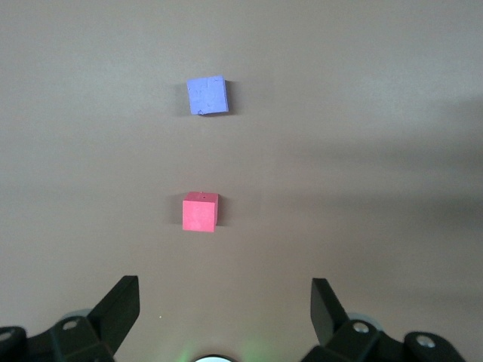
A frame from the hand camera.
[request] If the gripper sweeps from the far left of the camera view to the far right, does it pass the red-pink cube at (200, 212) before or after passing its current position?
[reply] Before.
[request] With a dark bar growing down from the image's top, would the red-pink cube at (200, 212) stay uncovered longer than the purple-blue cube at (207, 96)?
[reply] Yes.
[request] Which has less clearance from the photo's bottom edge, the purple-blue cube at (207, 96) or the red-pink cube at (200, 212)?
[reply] The red-pink cube.
